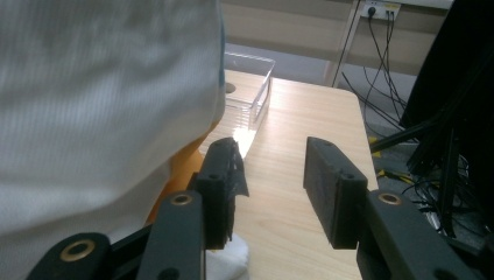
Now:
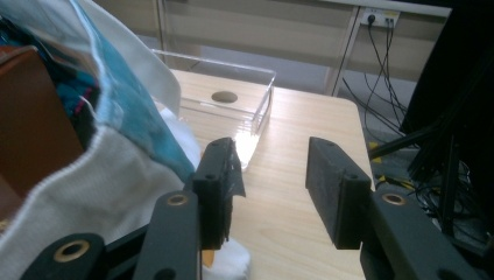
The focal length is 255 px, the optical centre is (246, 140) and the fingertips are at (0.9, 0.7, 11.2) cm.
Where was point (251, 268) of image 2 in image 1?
[250, 260]
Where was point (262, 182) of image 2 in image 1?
[261, 173]
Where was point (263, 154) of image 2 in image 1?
[262, 145]
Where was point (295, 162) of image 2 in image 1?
[293, 153]
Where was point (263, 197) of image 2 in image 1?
[262, 188]
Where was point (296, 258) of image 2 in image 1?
[296, 250]
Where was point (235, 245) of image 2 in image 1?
[235, 238]
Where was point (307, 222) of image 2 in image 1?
[306, 213]
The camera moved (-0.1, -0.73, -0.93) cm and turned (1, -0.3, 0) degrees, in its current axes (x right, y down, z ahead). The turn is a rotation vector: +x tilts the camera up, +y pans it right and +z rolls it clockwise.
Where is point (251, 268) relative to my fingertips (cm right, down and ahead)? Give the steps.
Match in image 1: (250, 260)
Lens distortion: small
Without the rotation = (250, 260) rotated by (-1, 0.3, 0) degrees = (251, 265)
Parallax in y = 265 - 268 = -3 px, too small to triangulate
Depth ~ 23.4 cm
Right of the camera ~ 0.4 cm
Down from the camera ~ 11.9 cm
Offset = (right, down, depth) - fingertips = (0.4, 11.9, 23.4) - (0.9, 0.7, 11.2) = (-0.5, 11.2, 12.2) cm
Between the fingers? no
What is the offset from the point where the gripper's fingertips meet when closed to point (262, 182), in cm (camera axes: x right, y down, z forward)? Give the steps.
Match in image 1: (261, 173)
Lens distortion: small
Without the rotation = (261, 173) rotated by (-1, 0.3, 0) degrees = (262, 178)
Parallax in y = 178 - 182 = -4 px, too small to triangulate
Depth ~ 32.0 cm
Right of the camera = (x - centre x) * depth / focal length = (262 - 246) * 32.0 / 255 = 2.0 cm
Down from the camera = (y - centre y) * depth / focal length = (182 - 140) * 32.0 / 255 = 5.3 cm
Offset = (right, down, depth) - fingertips = (2.0, 5.3, 32.0) - (0.9, 0.7, 11.2) = (1.1, 4.6, 20.8) cm
Between the fingers? no
